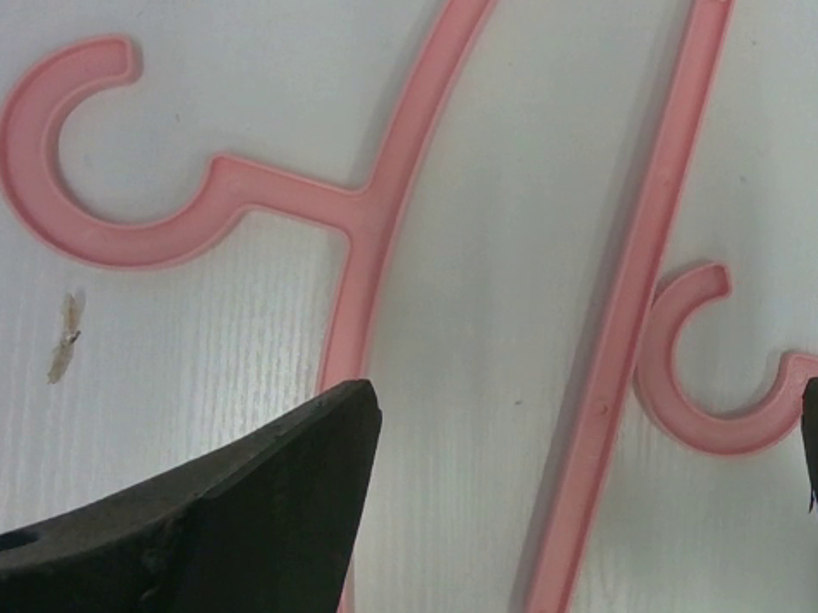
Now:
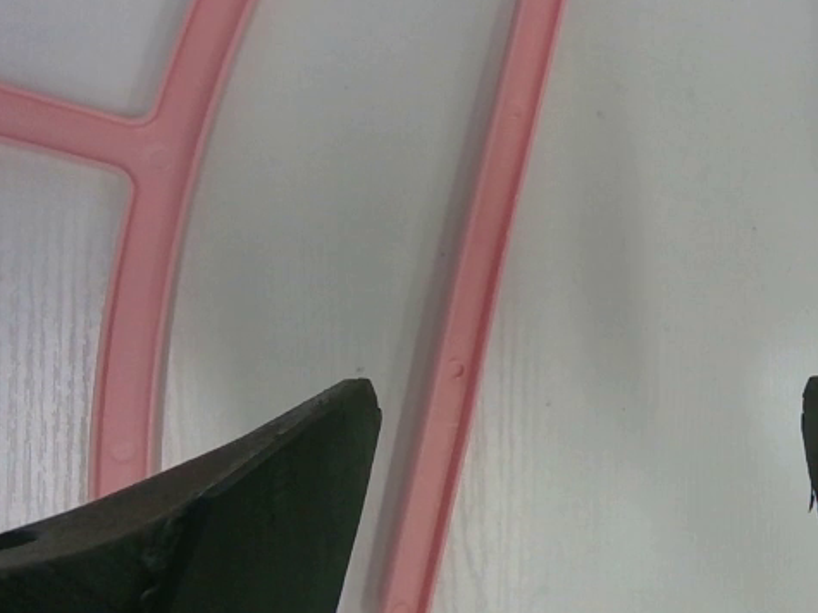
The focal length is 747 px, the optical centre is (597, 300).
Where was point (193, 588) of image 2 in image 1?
on the gripper
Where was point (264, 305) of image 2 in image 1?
[443, 344]
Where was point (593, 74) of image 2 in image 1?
[737, 144]
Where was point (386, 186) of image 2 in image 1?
[548, 245]
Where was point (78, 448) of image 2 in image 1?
hidden
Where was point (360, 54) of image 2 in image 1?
[532, 132]
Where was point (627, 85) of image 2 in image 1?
[769, 152]
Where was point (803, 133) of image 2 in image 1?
out of view
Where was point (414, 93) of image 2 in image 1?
[575, 164]
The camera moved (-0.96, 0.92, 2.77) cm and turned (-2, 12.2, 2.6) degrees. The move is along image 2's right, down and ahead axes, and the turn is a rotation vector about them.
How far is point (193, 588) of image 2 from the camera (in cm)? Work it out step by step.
In image 1: it moves with the camera, so can't triangulate
Depth ≈ 8.1 cm
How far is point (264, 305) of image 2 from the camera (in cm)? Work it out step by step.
In image 1: (443, 344)
Lens distortion: small
Without the rotation = (443, 344) rotated by (2, -12.2, -2.6) degrees = (269, 331)
Shift in y = 331 - 305 = 26 px
Pixels from centre = 331 - 300 = 31 px
Depth = (focal length · move down - pixels from centre · move ahead) / shift = (747 · 0.92 - 31 · 2.77) / 26 = (687.24 - 85.87) / 26 = 601.37 / 26 = 23.1 cm
